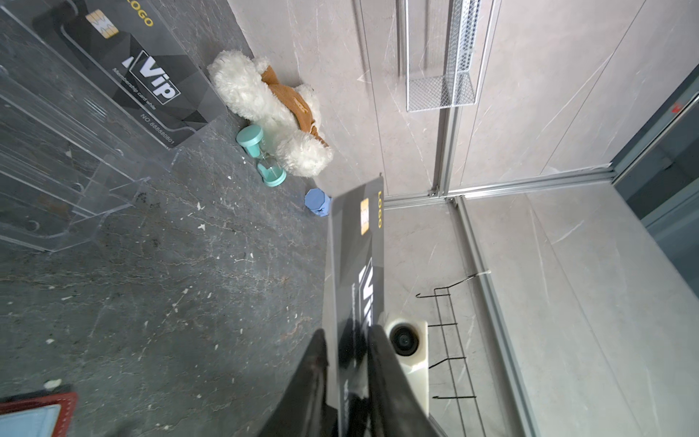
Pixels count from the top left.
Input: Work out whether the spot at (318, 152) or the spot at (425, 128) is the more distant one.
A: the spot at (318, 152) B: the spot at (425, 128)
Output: B
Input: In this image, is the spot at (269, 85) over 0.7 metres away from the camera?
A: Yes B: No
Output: B
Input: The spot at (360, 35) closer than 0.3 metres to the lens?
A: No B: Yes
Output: A
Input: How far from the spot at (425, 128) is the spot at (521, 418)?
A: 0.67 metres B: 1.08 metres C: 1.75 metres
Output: A
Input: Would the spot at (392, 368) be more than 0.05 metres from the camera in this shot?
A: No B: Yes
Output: B
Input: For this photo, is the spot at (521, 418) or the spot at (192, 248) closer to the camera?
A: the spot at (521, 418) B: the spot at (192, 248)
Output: B
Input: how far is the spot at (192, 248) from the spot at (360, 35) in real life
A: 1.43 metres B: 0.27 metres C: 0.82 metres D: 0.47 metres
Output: D
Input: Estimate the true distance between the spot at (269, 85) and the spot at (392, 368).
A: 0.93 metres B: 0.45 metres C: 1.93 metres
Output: B
